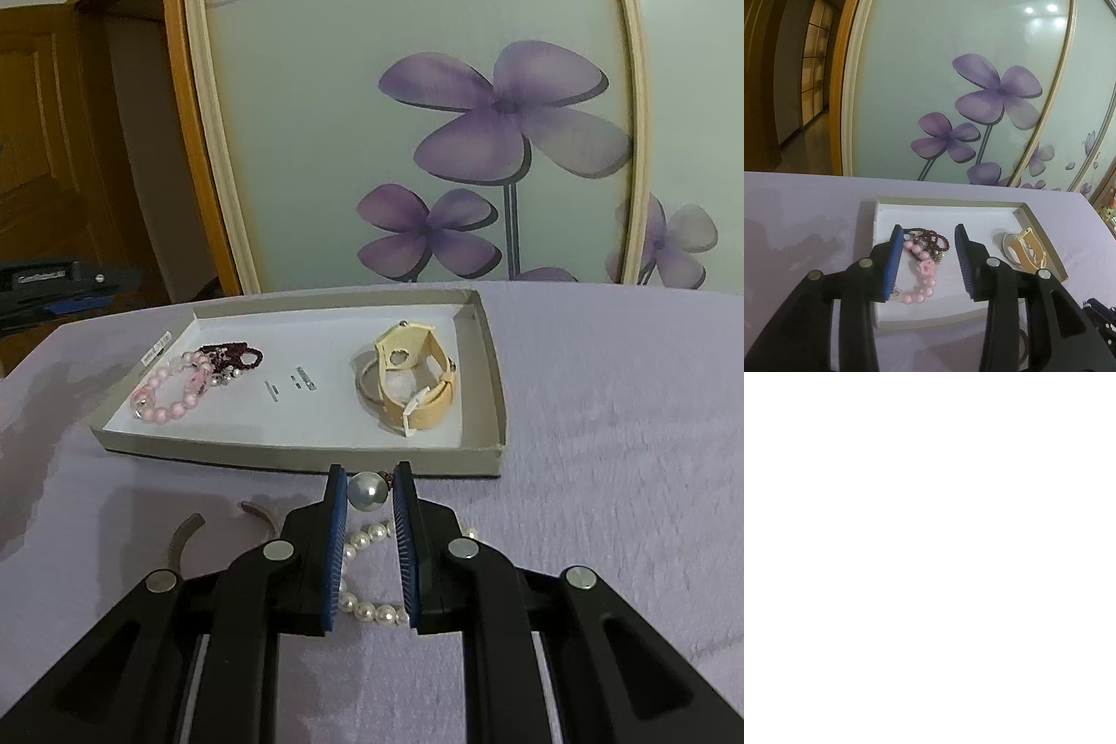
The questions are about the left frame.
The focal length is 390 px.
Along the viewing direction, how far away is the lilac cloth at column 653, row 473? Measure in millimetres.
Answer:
Somewhere near 182 millimetres.
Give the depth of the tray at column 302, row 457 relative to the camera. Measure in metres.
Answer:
0.210 metres from the camera.
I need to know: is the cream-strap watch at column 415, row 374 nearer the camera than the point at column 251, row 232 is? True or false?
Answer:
True
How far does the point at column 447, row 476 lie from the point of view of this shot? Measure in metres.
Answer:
Roughly 0.209 metres from the viewpoint.
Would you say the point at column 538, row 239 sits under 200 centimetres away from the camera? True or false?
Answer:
True
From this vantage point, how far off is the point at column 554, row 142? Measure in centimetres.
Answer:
That's 55.2 centimetres.
